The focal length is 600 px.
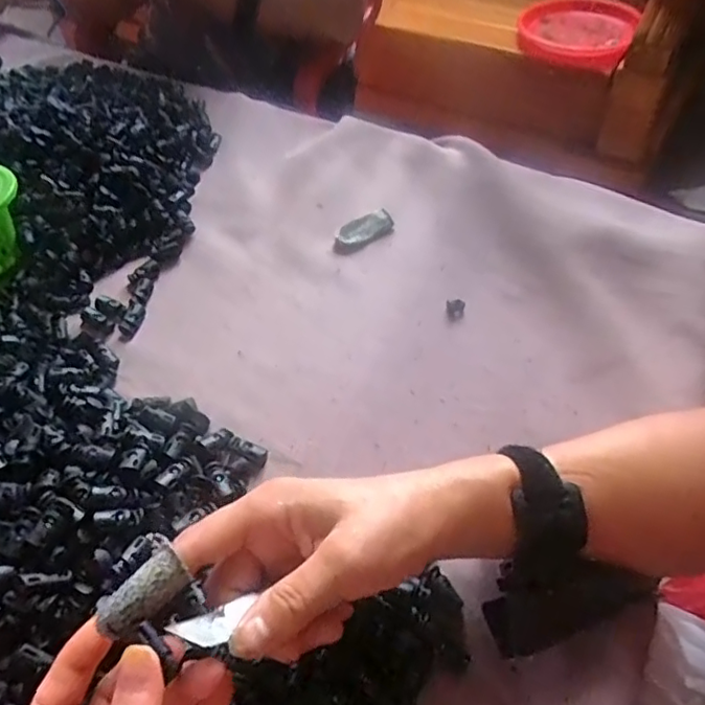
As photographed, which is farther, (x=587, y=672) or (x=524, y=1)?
(x=524, y=1)

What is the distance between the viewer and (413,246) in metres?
0.54

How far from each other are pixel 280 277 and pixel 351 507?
29.8 cm

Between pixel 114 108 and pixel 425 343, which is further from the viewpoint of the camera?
pixel 114 108

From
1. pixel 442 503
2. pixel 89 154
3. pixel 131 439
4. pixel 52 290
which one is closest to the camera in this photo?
pixel 442 503

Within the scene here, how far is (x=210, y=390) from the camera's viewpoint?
45.0 cm

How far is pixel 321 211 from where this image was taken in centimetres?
57.2

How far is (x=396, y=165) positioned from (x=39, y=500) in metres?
0.45

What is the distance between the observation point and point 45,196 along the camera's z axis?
55.8cm

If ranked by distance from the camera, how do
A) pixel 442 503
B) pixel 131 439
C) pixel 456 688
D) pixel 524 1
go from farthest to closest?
pixel 524 1, pixel 131 439, pixel 456 688, pixel 442 503

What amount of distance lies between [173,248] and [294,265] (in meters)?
0.11

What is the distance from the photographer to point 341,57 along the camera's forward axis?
94.9 cm

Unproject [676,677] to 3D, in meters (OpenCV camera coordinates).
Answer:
(0.200, 0.201, 0.370)

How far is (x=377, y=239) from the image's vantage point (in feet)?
1.81

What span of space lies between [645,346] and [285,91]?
766 millimetres

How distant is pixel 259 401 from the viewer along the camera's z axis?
44.4cm

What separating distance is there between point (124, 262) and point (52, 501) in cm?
25.7

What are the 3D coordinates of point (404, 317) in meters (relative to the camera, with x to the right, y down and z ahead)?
(0.043, -0.029, 0.497)

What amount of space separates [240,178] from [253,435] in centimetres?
31.4

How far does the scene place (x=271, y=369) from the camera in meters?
0.46

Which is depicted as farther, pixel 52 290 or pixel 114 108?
pixel 114 108

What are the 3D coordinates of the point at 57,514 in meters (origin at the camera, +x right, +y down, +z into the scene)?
(-0.165, 0.090, 0.334)

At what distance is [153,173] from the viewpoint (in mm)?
587
